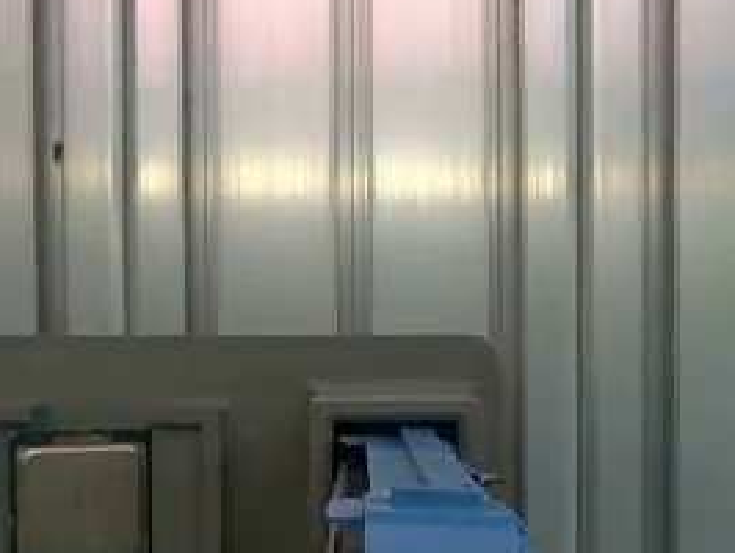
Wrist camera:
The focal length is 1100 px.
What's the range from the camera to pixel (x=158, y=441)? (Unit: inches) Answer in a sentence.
It's 10.7 in away.
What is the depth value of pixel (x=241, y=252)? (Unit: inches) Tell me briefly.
About 11.4 in.
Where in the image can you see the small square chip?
(x=81, y=504)
